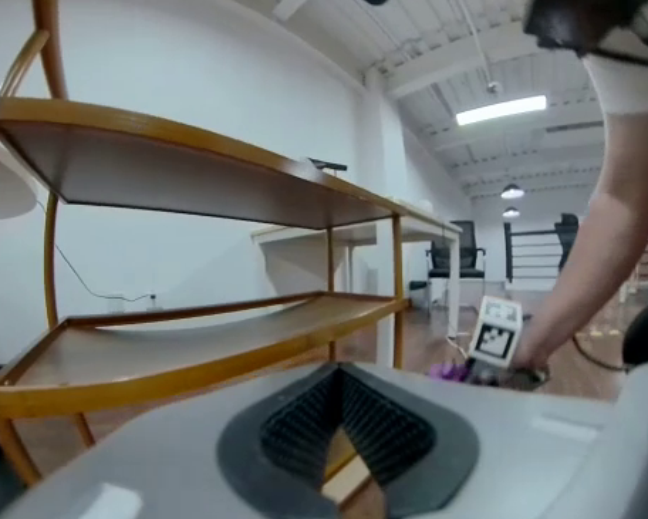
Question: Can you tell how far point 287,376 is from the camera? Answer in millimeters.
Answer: roughly 94mm

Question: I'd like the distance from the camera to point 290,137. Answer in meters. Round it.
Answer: roughly 1.59m

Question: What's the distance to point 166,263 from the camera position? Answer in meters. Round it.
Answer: roughly 0.97m

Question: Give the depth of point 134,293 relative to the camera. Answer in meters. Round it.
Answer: roughly 0.85m

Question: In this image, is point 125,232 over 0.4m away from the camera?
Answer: yes

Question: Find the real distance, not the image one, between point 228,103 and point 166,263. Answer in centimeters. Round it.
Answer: roughly 113cm

